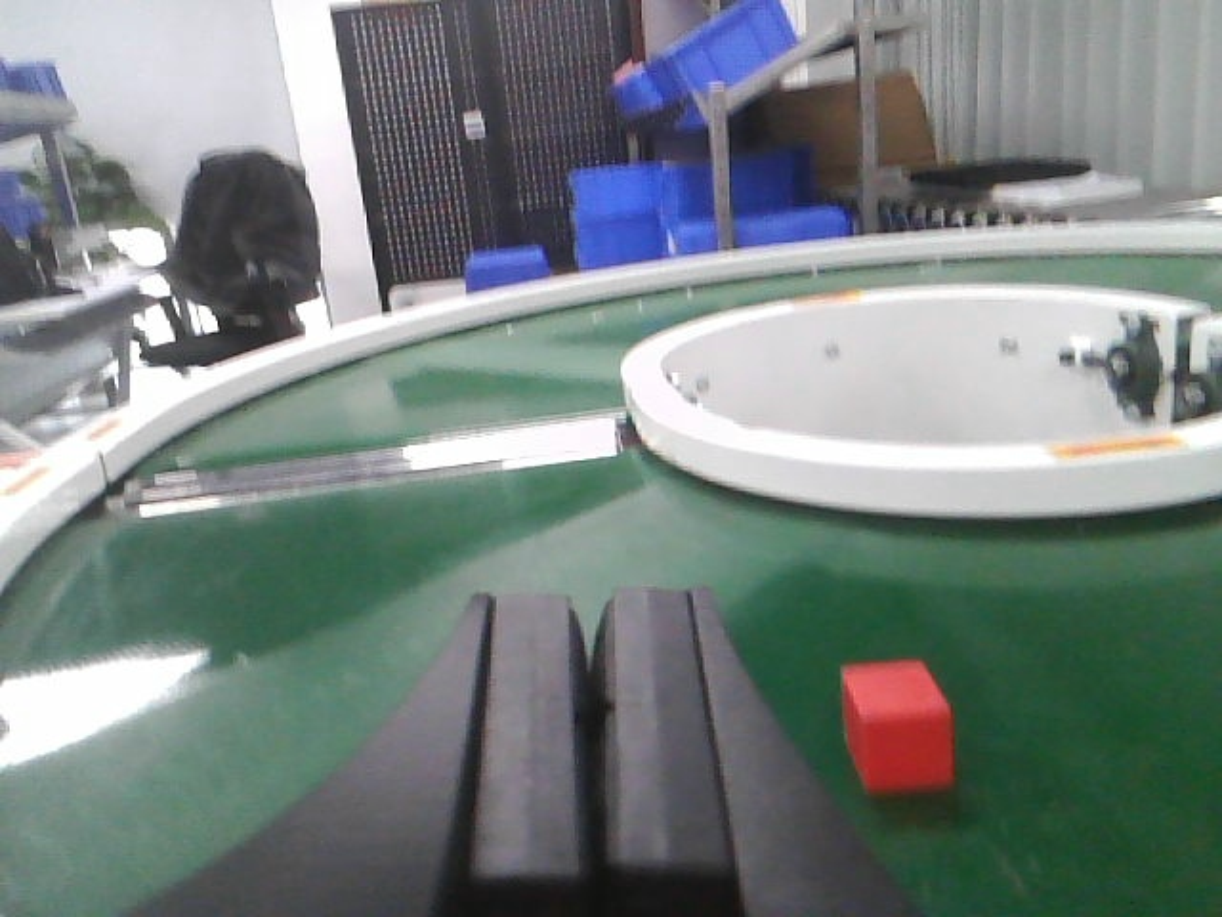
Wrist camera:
how wide is the red cube near (898, 711), more than 6.3 centimetres? No.
